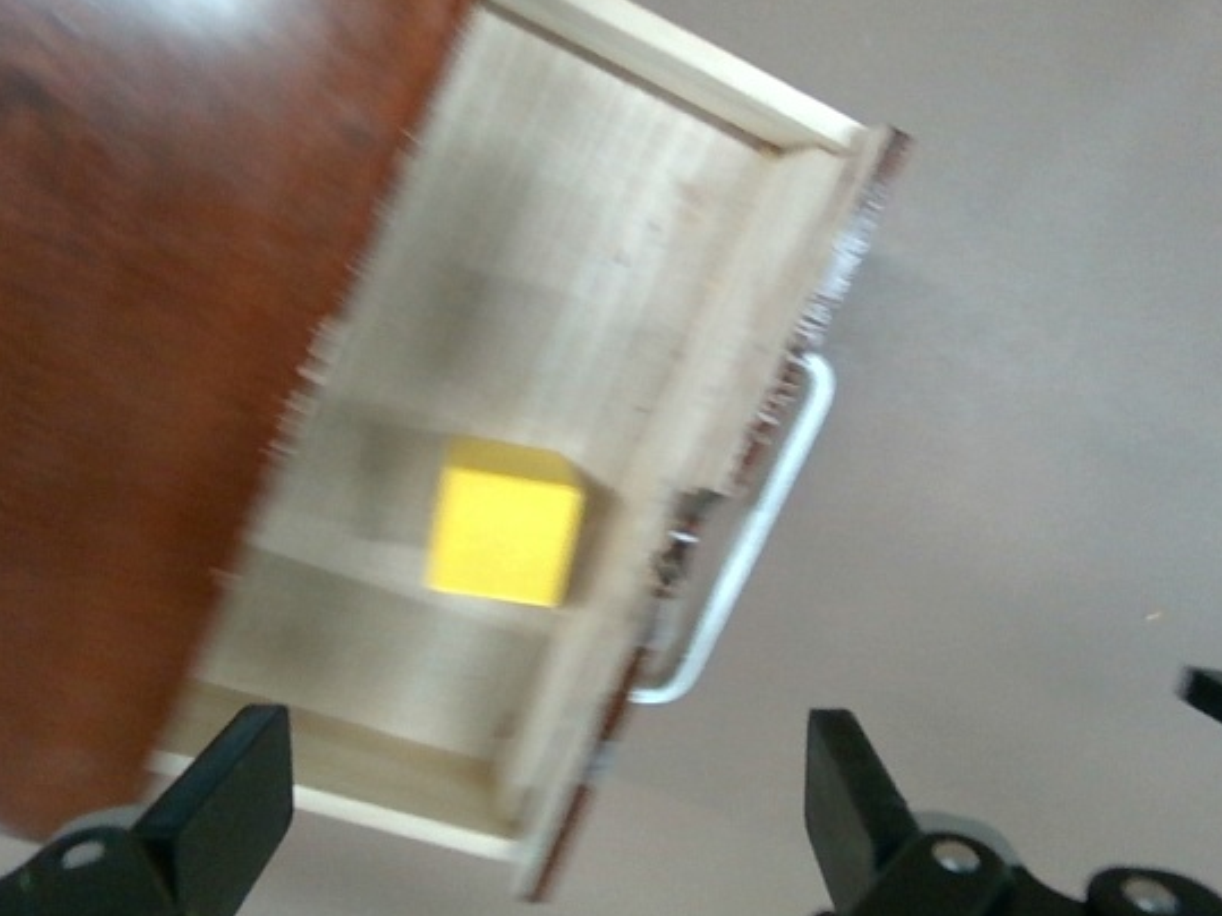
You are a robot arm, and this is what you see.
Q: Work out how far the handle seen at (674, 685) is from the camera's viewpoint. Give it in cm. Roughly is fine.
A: Around 37 centimeters.
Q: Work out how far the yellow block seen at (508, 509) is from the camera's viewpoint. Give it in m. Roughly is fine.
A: Depth: 0.32 meters.
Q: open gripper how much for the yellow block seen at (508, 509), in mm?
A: It's about 52 millimeters across.
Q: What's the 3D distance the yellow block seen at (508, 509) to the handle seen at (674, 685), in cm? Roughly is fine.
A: roughly 11 centimeters
